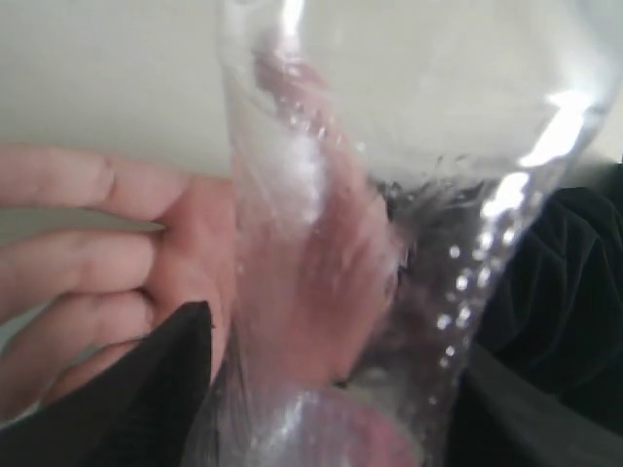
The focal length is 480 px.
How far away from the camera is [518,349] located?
1.103ft

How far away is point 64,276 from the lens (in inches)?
5.73

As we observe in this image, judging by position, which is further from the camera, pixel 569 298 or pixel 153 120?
pixel 569 298

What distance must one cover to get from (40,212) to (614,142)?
596 mm

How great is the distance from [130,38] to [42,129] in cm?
6.6

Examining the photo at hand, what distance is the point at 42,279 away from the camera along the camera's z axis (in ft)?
0.461

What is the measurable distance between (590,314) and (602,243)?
0.055 m

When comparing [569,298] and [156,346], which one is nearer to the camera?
[156,346]

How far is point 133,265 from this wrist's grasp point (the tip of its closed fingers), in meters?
0.075

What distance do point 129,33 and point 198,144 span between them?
0.067m

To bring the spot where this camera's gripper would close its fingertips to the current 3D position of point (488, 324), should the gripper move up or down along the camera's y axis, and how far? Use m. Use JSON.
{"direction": "down", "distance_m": 0.034}

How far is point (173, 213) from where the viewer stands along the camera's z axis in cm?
17.7

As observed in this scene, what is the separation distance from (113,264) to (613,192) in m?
0.553

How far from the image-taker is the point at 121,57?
0.833ft

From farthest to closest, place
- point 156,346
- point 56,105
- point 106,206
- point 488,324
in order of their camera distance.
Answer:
point 488,324, point 56,105, point 106,206, point 156,346

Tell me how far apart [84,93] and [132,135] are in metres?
0.031

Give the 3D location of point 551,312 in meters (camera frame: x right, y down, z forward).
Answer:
(0.161, 0.067, 0.323)

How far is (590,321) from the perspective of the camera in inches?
14.53

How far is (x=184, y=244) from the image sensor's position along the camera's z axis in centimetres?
17.7

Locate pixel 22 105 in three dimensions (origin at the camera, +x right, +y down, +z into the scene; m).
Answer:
(-0.137, -0.051, 0.231)

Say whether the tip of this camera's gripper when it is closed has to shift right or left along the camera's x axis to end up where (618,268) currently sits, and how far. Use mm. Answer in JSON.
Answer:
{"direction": "right", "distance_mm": 236}

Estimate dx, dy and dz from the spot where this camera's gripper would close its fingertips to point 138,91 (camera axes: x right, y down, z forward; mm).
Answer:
(-94, -97, 141)

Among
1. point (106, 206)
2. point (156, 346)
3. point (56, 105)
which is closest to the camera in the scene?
point (156, 346)

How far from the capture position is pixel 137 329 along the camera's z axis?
0.531 feet

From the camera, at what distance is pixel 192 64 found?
276 mm

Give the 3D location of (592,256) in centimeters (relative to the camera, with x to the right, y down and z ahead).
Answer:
(20.9, 3.3, 35.9)

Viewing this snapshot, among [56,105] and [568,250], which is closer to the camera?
[56,105]
